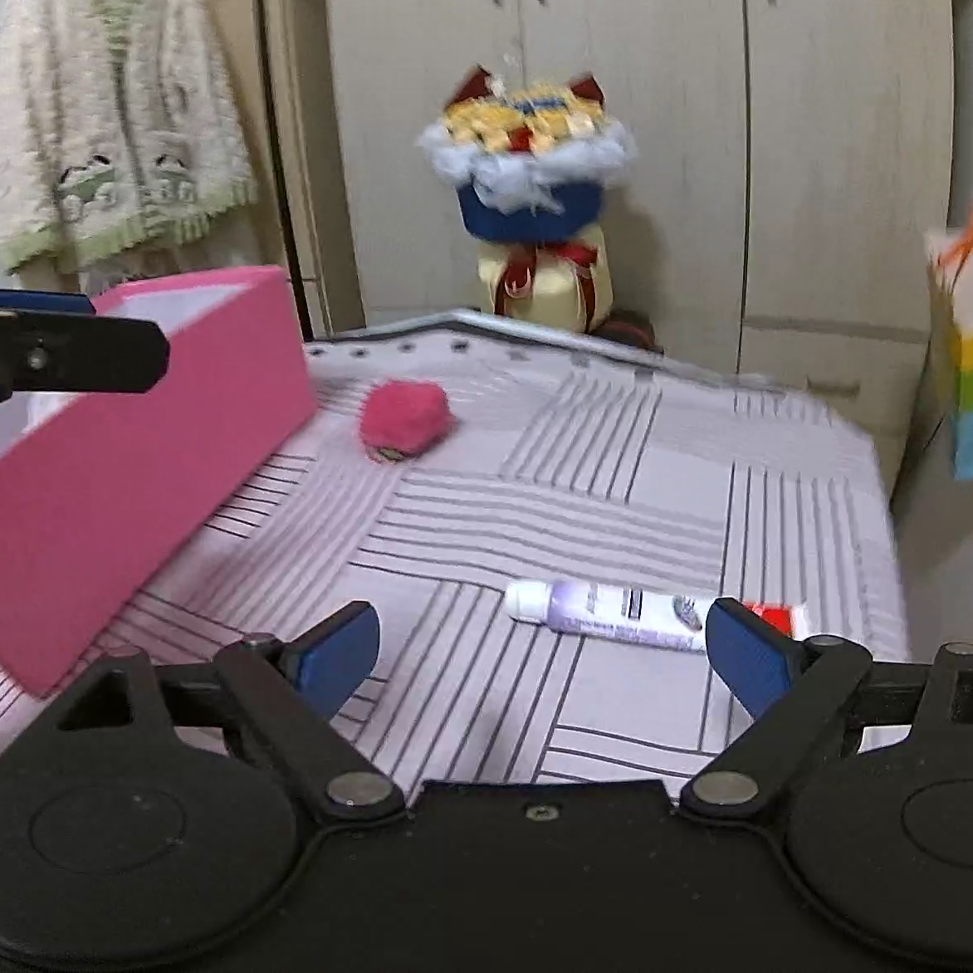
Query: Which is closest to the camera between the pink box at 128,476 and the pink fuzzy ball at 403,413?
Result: the pink box
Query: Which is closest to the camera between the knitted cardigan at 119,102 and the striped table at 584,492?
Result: the striped table
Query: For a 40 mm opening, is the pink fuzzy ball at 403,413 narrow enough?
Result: no
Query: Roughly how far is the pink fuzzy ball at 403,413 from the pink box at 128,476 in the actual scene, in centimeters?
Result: 16.6 cm
